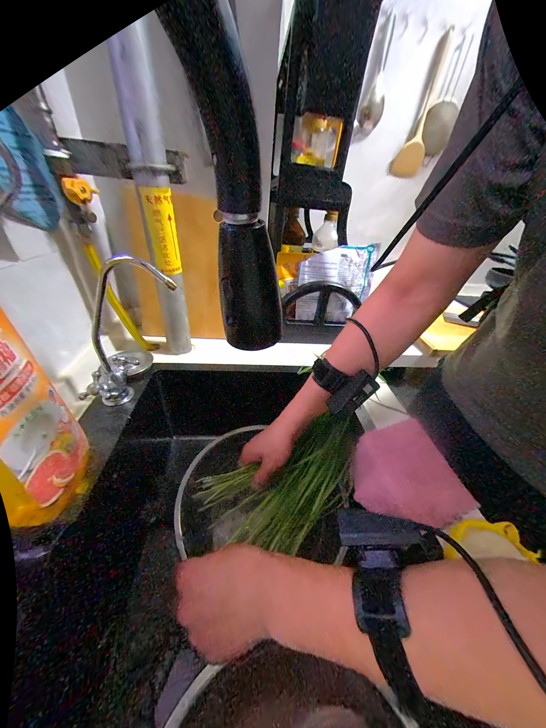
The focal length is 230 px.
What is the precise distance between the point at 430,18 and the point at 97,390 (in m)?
1.21

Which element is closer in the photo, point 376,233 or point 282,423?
point 282,423

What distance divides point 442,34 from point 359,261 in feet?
2.46

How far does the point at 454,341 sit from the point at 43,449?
84.6 centimetres

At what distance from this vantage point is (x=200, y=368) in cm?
45.2

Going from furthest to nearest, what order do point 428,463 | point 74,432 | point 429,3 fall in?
point 429,3 > point 428,463 > point 74,432

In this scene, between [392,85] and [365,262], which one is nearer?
[365,262]

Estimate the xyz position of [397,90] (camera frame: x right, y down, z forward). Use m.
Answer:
(0.371, -0.817, 0.701)

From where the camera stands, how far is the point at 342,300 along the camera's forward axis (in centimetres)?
53.6

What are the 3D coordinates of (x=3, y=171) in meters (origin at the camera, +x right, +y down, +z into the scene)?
(-0.299, -0.214, 0.261)

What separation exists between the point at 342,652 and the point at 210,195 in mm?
604

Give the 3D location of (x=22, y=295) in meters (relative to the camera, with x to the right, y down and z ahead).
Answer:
(-0.314, -0.085, 0.294)

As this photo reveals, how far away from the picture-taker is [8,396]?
0.588 feet

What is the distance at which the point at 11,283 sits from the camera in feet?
0.92

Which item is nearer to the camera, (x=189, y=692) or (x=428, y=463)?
(x=189, y=692)

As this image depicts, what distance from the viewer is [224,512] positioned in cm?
36.1

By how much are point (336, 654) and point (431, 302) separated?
353 mm

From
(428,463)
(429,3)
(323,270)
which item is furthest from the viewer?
(429,3)

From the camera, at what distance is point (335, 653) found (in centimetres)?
17.7

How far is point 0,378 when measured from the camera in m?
0.17

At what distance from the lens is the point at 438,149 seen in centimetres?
77.1

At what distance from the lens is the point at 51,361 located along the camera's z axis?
0.34 meters

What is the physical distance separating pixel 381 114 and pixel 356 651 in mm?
1163
